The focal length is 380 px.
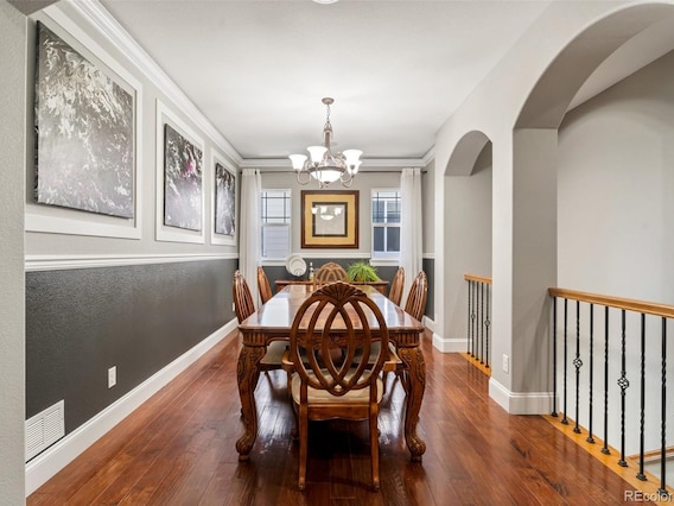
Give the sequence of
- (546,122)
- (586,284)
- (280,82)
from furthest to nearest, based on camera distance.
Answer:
(586,284) → (280,82) → (546,122)

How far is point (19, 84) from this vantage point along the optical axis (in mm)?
1130

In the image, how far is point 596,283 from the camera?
12.6 feet

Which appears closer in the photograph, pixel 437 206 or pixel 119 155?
pixel 119 155

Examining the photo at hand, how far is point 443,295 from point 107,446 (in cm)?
348

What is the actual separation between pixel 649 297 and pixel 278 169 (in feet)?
15.8

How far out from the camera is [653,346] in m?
3.34

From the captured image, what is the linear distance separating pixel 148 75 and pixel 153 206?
100 centimetres

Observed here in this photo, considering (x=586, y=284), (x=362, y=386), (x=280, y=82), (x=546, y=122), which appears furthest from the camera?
(x=586, y=284)

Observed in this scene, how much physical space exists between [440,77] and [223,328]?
12.4 ft

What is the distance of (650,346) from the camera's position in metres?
3.35

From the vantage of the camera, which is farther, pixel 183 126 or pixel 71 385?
pixel 183 126

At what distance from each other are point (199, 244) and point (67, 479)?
2568 millimetres

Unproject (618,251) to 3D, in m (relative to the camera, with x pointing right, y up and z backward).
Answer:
(2.59, 0.02, -3.63)

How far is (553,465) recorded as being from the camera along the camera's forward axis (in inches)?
79.9

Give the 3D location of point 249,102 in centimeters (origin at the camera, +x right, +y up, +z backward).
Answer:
(-86, 147, -370)

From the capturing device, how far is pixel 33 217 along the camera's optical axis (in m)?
1.71

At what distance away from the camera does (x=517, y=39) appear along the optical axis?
2.65 meters

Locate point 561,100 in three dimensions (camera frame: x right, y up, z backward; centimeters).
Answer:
(147, 100, -256)

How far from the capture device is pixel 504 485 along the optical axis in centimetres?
184

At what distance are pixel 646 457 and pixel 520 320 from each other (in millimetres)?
1892

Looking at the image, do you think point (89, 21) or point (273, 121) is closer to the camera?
point (89, 21)

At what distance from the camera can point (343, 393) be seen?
1787 mm
